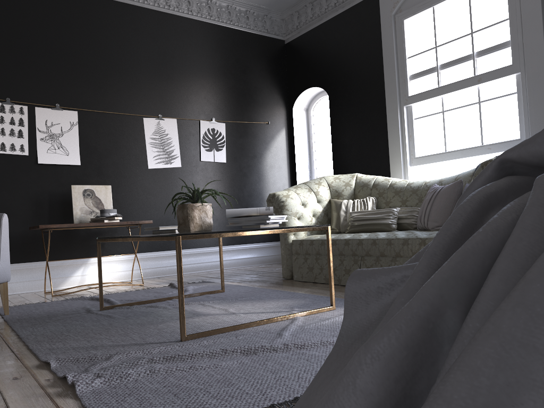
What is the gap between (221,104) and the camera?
22.2ft

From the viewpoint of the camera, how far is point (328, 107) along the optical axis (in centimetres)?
727

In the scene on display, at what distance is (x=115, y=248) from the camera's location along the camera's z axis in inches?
227

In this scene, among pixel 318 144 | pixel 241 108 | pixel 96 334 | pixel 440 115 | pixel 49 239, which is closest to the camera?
pixel 96 334

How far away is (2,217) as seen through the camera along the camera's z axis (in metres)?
3.66

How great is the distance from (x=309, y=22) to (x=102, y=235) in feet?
14.0

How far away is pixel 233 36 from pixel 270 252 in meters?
3.25

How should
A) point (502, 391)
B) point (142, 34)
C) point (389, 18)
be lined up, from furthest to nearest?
point (142, 34), point (389, 18), point (502, 391)

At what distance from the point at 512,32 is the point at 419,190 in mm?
1729

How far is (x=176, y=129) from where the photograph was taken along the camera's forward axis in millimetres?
6335

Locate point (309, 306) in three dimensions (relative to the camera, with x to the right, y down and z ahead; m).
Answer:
(0.26, 0.64, 3.27)

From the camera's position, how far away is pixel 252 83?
23.3 ft

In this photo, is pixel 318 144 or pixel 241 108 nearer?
pixel 241 108

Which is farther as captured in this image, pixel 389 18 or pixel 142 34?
pixel 142 34

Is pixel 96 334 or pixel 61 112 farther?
pixel 61 112

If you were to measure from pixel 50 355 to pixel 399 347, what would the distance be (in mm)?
2270

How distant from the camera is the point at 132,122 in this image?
5.98 meters

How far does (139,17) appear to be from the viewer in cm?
611

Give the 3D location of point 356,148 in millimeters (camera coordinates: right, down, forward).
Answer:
(1144, -877, 6359)

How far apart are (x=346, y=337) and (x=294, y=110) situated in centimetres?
698

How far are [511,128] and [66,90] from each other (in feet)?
16.1

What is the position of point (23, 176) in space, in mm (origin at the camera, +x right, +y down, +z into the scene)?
(-2750, -413, 5215)

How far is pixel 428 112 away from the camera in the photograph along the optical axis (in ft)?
17.7
